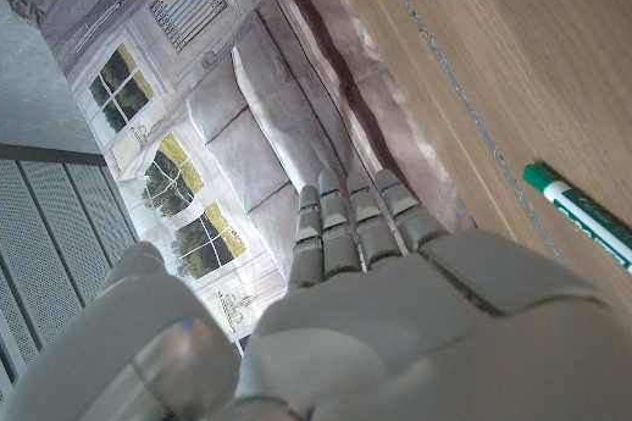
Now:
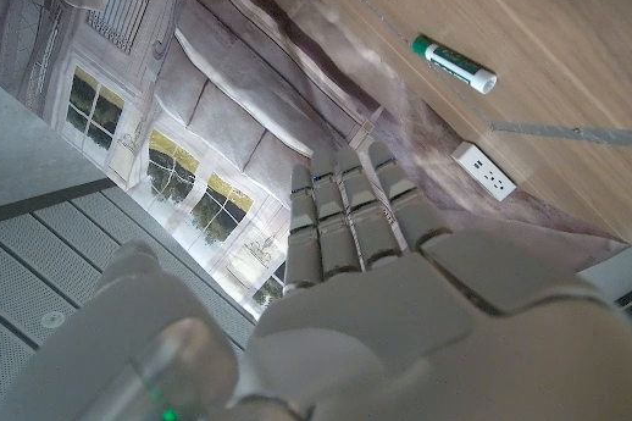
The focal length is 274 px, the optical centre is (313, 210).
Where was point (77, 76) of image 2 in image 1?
[118, 52]
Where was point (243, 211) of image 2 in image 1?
[231, 256]
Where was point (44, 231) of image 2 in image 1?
[20, 184]
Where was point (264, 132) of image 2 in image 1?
[286, 183]
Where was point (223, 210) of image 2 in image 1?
[210, 244]
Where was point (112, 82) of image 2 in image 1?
[150, 71]
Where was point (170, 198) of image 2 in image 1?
[158, 208]
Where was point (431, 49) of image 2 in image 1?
[557, 188]
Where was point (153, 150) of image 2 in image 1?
[161, 153]
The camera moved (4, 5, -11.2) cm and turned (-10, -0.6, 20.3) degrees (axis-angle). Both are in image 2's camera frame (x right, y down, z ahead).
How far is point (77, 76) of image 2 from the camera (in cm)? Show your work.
In image 1: (118, 52)
Lens distortion: small, but non-square pixels can throw off triangulation
Depth by eye: about 84.0 cm
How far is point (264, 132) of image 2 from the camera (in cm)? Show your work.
In image 1: (286, 183)
Lens distortion: small, but non-square pixels can throw off triangulation
Depth by eye: about 71.9 cm
